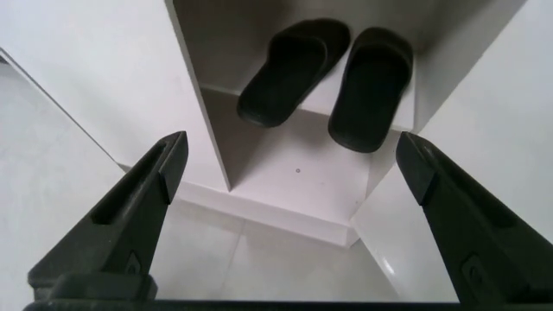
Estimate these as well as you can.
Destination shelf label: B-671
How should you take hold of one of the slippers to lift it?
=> Grip it gently by its side edges and lift it slowly so it doesn't slip or bump the cabinet.
Please tell me the depth of the spot at [524, 244] as seen from the camera. Measure in millimeters.
=> 69
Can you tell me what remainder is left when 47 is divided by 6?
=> The remainder is 5, because 6 times 7 is 42 and 47 minus 42 is 5.
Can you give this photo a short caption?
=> Dark slippers in a white cabinet
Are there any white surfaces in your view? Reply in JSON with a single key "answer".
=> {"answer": "yes"}
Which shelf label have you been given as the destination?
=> The destination shelf label is B-671.
